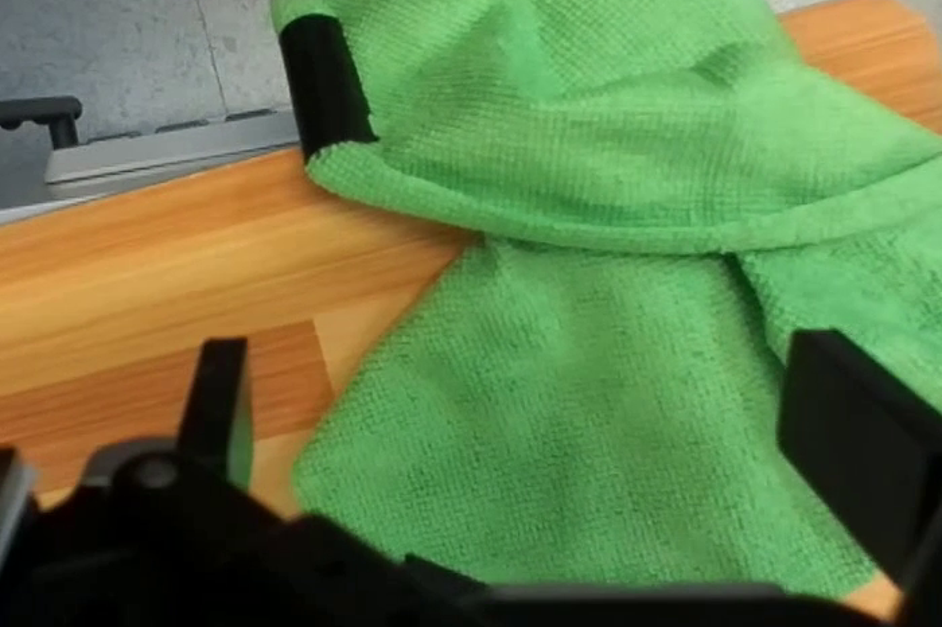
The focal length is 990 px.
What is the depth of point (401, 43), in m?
0.277
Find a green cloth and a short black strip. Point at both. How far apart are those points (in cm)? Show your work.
Green cloth: at (711, 203), depth: about 25.1 cm
Short black strip: at (329, 100), depth: about 26.5 cm
Gap across the image: about 10.2 cm
Depth gap = 26.5 - 25.1 = 1.4 cm
Straight-line distance = sqrt(gap across the image^2 + depth gap^2) = sqrt(10.2^2 + 1.4^2) = 10.3 cm
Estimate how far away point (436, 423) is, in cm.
27.8
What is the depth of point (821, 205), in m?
0.246
